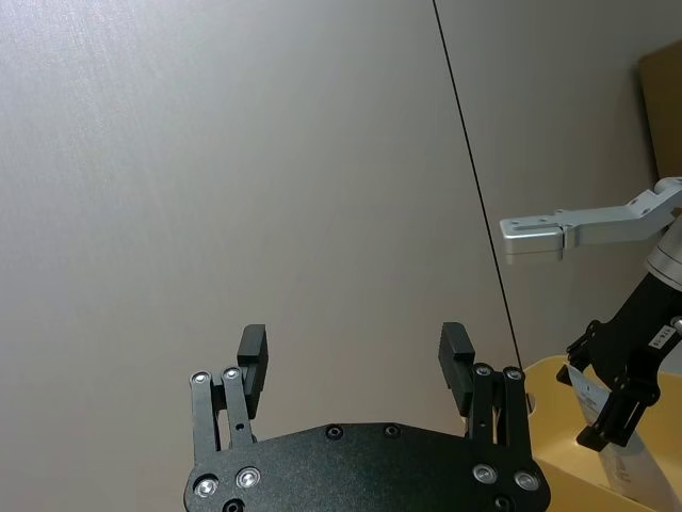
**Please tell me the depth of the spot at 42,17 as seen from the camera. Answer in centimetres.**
34 cm.

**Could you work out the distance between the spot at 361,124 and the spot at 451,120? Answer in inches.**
5 in.

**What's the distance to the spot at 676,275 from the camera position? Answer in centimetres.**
30 cm.

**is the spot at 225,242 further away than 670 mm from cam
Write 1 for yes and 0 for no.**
0

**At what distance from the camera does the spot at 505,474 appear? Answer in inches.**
5 in.

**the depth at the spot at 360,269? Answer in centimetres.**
47 cm.

